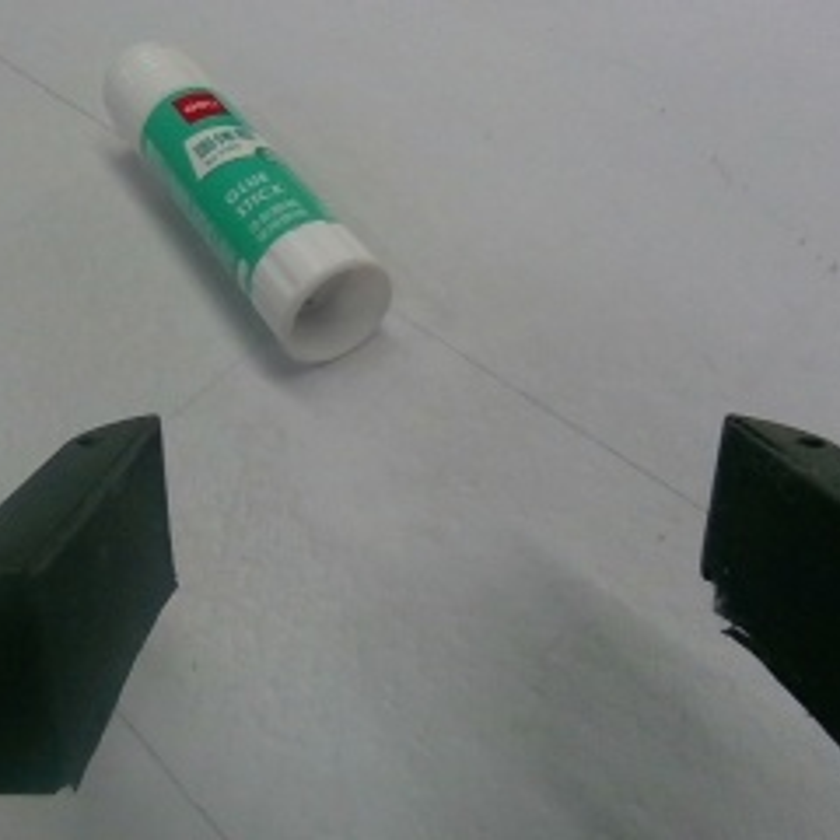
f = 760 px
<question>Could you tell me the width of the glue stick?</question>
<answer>2.2 centimetres</answer>
